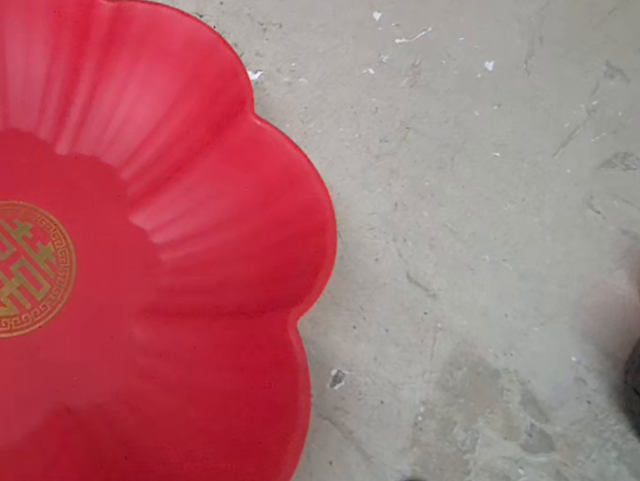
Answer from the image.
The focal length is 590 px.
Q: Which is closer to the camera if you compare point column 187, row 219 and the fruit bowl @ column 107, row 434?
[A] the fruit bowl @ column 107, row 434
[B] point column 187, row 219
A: A
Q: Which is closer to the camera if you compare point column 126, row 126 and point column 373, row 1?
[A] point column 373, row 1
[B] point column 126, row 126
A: B
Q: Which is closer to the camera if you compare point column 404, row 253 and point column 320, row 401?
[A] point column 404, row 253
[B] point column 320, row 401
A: B
